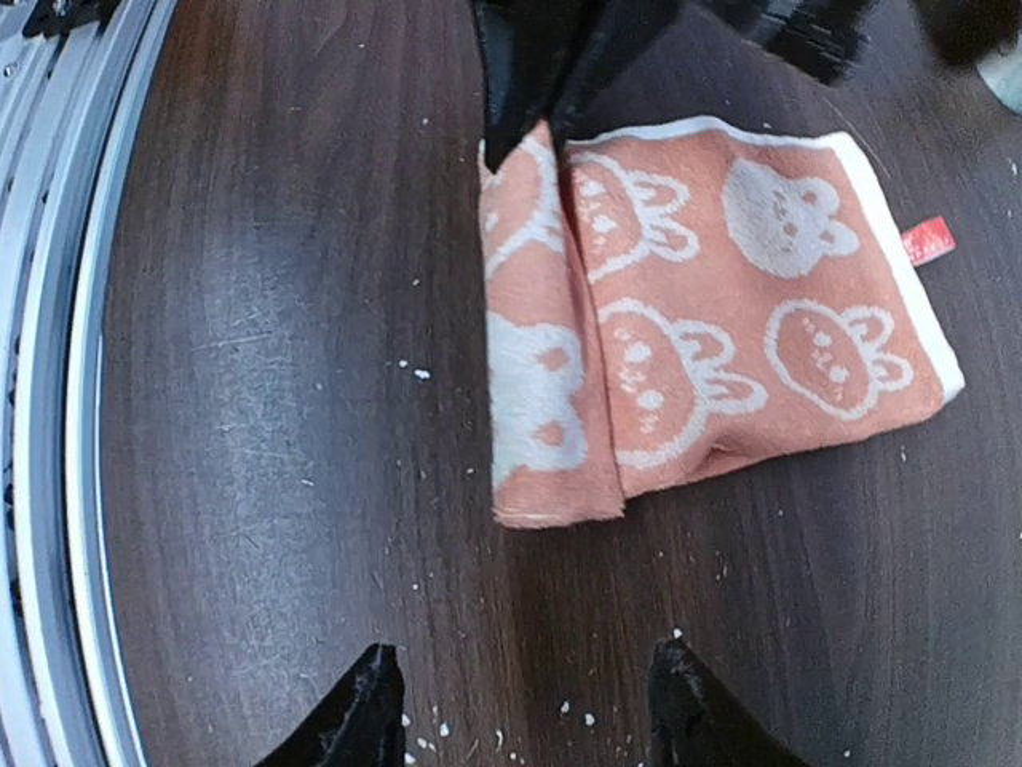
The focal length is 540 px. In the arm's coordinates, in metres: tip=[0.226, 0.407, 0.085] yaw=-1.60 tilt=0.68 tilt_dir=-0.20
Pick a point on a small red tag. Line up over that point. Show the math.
Small red tag: at (928, 240)
Spot straight below the gripper: (497, 610)
Gap right in the picture ≈ 0.210 m
Gap up in the picture ≈ 0.144 m
Picture right, in the arm's axes = (cos(yaw), sin(yaw)) = (cos(-1.60), sin(-1.60)) = (-0.029, -1.000)
Picture up, in the arm's axes = (-sin(yaw), cos(yaw)) = (1.000, -0.029)
Move = gap right × picture right + gap up × picture up = 0.210 × (-0.029, -1.000) + 0.144 × (1.000, -0.029) = (0.138, -0.214) m
New position = tip + move = (0.226, 0.407) + (0.138, -0.214) = (0.364, 0.193) m
Length of the move = √(0.138² + (-0.214)²) = 0.255 m
Already lined up (within 0.02 m)? 0.255 ≥ 0.02, so no
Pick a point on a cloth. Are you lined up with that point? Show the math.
Cloth: at (708, 307)
Spot straight below the gripper: (497, 610)
Gap right in the picture ≈ 0.070 m
Gap up in the picture ≈ 0.096 m
Picture right, in the arm's axes = (cos(yaw), sin(yaw)) = (cos(-1.60), sin(-1.60)) = (-0.029, -1.000)
Picture up, in the arm's axes = (-sin(yaw), cos(yaw)) = (1.000, -0.029)
Move = gap right × picture right + gap up × picture up = 0.070 × (-0.029, -1.000) + 0.096 × (1.000, -0.029) = (0.094, -0.073) m
New position = tip + move = (0.226, 0.407) + (0.094, -0.073) = (0.320, 0.334) m
Length of the move = √(0.094² + (-0.073)²) = 0.119 m
Lined up (within 0.02 m)? 0.119 ≥ 0.02, so no
